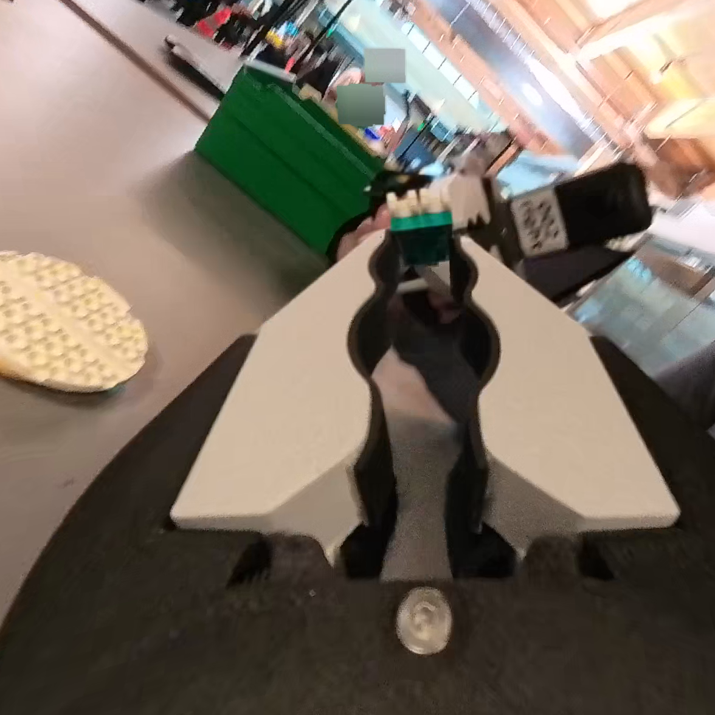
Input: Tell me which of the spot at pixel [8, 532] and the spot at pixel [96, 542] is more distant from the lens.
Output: spot at pixel [8, 532]
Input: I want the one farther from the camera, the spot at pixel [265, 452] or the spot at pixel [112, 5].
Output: spot at pixel [112, 5]
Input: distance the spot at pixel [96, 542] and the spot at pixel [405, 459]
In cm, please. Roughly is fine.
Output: 26
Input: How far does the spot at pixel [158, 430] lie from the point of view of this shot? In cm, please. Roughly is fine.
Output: 8
